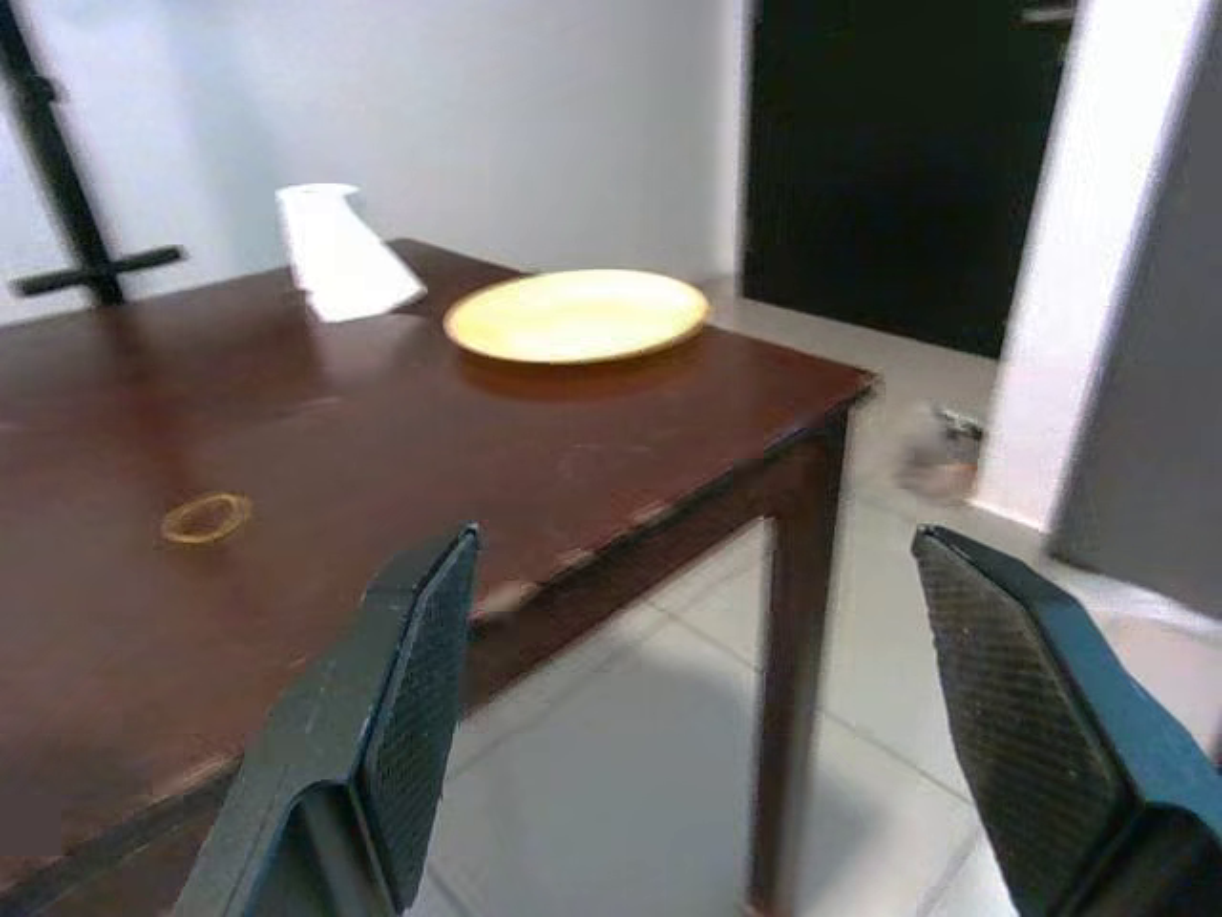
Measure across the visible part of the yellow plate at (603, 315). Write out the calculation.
Actual size ≈ 21.3 cm
Edge pixels: (445, 323), (706, 310)
Size in pixels = √((706 − 445)² + (323 − 310)²) = 261 px
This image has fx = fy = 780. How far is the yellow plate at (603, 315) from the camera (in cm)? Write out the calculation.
Distance from the camera = focal length × actual size ÷ size in pixels = 780 × 21.3 ÷ 261 = 63.7 cm
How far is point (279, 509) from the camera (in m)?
0.417
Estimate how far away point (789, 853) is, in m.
0.775
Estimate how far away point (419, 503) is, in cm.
41.8
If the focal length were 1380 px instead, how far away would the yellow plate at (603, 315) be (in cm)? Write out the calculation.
Distance from the camera = focal length × actual size ÷ size in pixels = 1380 × 21.3 ÷ 261 = 112.6 cm
